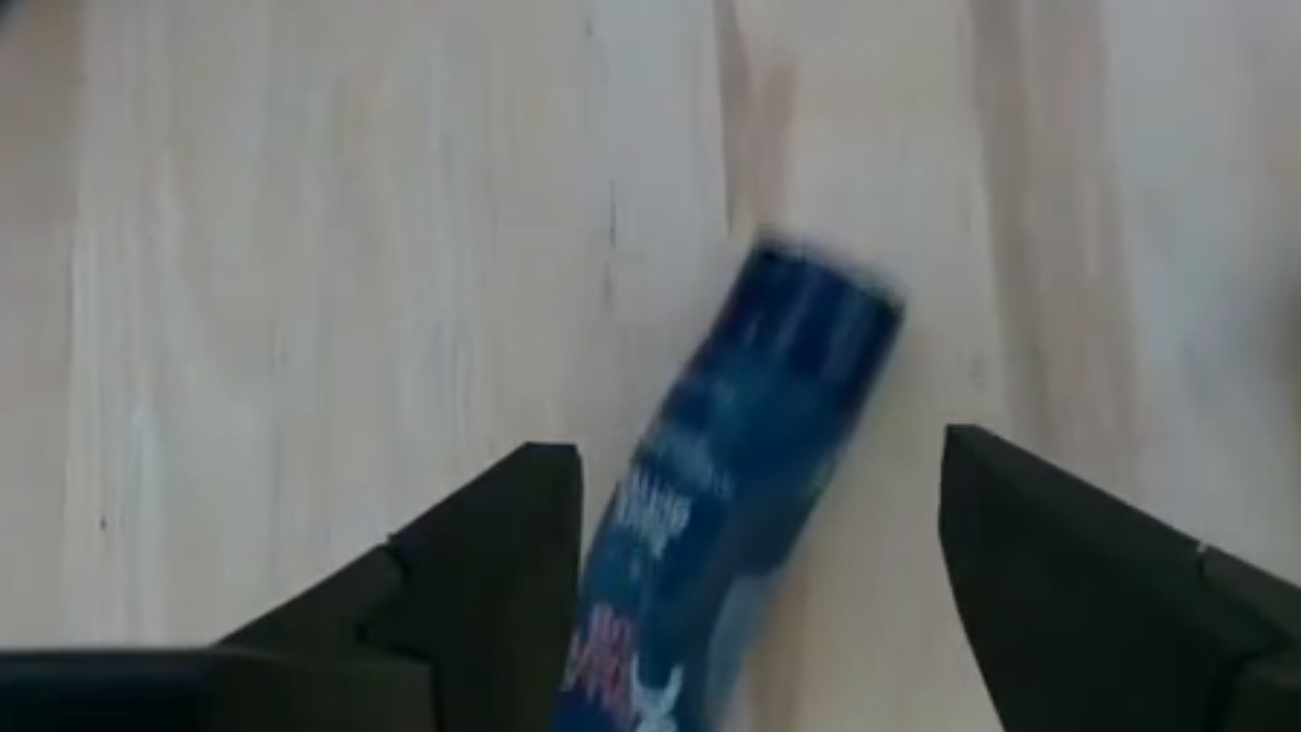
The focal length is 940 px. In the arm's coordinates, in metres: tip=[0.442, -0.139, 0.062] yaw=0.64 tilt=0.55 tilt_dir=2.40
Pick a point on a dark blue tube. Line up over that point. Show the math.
Dark blue tube: pixel (721, 524)
Spot straight below the gripper: (763, 464)
Error right in the image ~ -0.007 m
Error up in the image ~ -0.009 m
Image right, in the arm's axes = (cos(yaw), sin(yaw)) = (cos(0.64), sin(0.64)) = (0.802, 0.597)
Image up, in the arm's axes = (-sin(yaw), cos(yaw)) = (-0.597, 0.802)
Move = error right * image right + error up * image up = -0.007 * (0.802, 0.597) + (-0.009) * (-0.597, 0.802) = (0.000, -0.011) m
Goal = tip + move = (0.442, -0.139) + (0.000, -0.011) = (0.442, -0.150) m
Distance to move = sqrt(0.000**2 + (-0.011)**2) = 0.011 m
Lined up already (within 0.02 m)? 0.011 < 0.02, so yes
